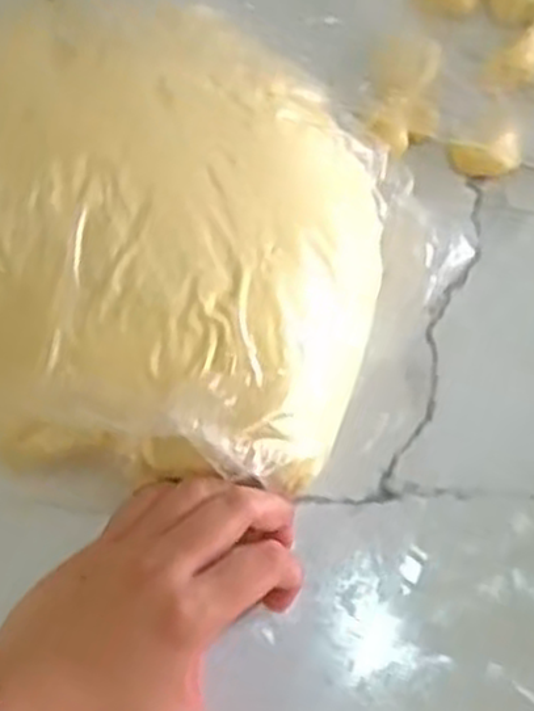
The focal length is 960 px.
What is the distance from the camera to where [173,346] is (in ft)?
1.219

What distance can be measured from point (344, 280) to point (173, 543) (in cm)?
13.1

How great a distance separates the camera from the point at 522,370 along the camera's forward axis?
44.1 cm

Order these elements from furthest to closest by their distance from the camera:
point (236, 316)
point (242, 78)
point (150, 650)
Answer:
1. point (242, 78)
2. point (236, 316)
3. point (150, 650)

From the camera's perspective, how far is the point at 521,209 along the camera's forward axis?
0.467 m

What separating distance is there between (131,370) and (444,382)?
0.146m

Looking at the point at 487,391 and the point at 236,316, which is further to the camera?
the point at 487,391

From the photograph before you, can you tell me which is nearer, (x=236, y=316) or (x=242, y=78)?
(x=236, y=316)

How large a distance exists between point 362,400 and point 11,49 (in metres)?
0.211

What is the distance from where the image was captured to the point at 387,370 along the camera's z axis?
43.0 centimetres

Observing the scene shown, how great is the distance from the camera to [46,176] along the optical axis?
384 mm

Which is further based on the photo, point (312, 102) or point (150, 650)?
point (312, 102)

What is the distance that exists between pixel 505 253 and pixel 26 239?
0.719 feet

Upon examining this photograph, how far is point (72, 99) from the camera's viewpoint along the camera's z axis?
39.9cm

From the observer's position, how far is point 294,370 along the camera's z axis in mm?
380

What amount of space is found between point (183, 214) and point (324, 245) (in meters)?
0.060

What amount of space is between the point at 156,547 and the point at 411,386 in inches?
5.55

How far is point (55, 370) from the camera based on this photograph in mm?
371

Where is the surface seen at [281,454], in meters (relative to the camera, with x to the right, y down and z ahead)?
(0.005, 0.039, 0.375)

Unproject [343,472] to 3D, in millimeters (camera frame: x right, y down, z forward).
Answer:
(32, 51, 412)

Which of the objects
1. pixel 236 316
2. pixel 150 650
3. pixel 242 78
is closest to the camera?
pixel 150 650

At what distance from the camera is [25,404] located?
0.378 meters

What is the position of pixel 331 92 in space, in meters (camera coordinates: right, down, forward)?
(0.027, -0.115, 0.443)
